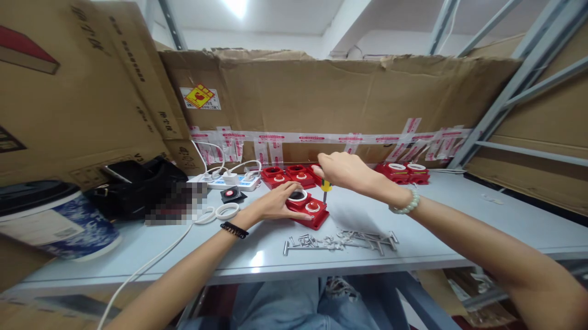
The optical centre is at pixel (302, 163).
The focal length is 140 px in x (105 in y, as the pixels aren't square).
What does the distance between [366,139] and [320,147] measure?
162 mm

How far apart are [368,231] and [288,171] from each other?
317mm

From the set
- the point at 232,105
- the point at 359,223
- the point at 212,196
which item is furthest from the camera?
the point at 212,196

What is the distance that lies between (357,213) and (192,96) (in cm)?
62.5

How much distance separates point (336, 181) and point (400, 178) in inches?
16.27

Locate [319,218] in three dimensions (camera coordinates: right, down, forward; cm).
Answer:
(3.8, 16.4, 32.6)

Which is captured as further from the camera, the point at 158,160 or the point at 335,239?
the point at 158,160

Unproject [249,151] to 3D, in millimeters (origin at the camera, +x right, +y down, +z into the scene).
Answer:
(-189, -60, 516)

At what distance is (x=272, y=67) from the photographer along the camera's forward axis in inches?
14.22

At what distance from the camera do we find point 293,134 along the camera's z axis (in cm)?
47.3

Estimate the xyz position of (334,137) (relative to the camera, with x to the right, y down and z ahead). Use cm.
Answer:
(10.5, -11.6, 48.4)

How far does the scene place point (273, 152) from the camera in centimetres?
52.1

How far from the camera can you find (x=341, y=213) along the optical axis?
14.52 inches

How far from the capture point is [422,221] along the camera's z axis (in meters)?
0.17

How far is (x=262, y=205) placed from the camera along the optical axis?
0.956ft

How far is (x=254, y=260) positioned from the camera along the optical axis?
0.26 meters

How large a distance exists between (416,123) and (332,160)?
1.452 ft

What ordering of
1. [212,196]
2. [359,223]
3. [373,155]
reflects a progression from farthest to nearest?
[373,155] → [212,196] → [359,223]

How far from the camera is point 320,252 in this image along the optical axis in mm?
269

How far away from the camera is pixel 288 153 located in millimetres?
517

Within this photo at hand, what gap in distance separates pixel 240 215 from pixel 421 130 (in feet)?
2.09

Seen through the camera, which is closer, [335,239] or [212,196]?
[335,239]
